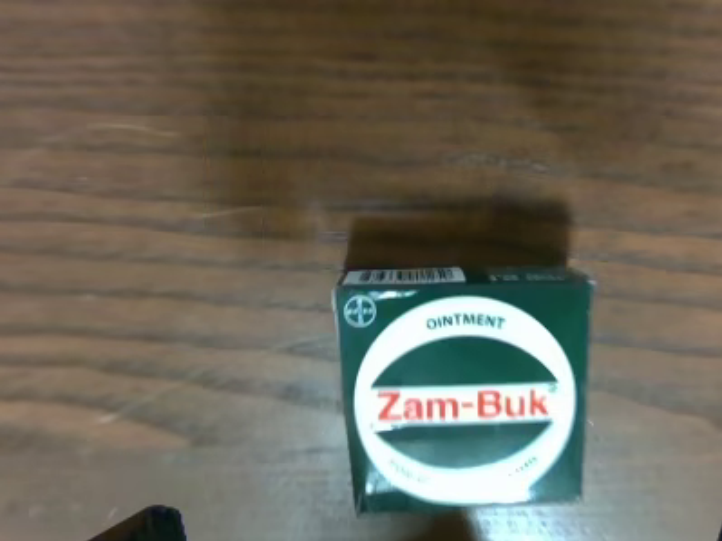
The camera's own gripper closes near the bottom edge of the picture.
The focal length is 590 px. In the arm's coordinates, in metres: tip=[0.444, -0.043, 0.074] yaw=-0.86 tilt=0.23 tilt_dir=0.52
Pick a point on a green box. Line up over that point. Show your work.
Green box: pixel (464, 341)
Where the gripper would land: (425, 411)
Gap right in the picture ≈ 0.009 m
Gap up in the picture ≈ 0.018 m
Picture right, in the arm's axes = (cos(yaw), sin(yaw)) = (cos(-0.86), sin(-0.86)) = (0.652, -0.758)
Picture up, in the arm's axes = (-sin(yaw), cos(yaw)) = (0.758, 0.652)
Move = gap right × picture right + gap up × picture up = 0.009 × (0.652, -0.758) + 0.018 × (0.758, 0.652) = (0.020, 0.005) m
Goal = tip + move = (0.444, -0.043) + (0.020, 0.005) = (0.464, -0.038) m
Distance to move = √(0.020² + 0.005²) = 0.021 m
Lined up before the move (within 0.02 m)? 0.021 ≥ 0.02, so no
